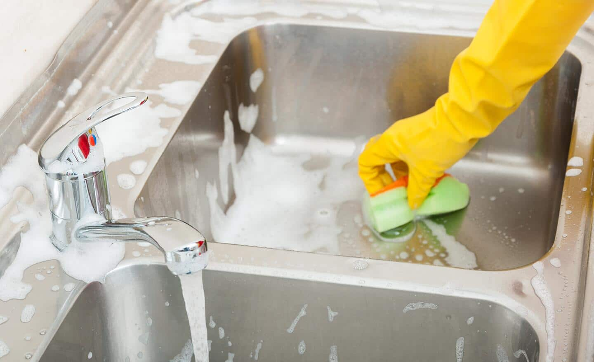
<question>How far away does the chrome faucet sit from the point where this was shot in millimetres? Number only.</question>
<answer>803</answer>
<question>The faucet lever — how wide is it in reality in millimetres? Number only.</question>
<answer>40</answer>
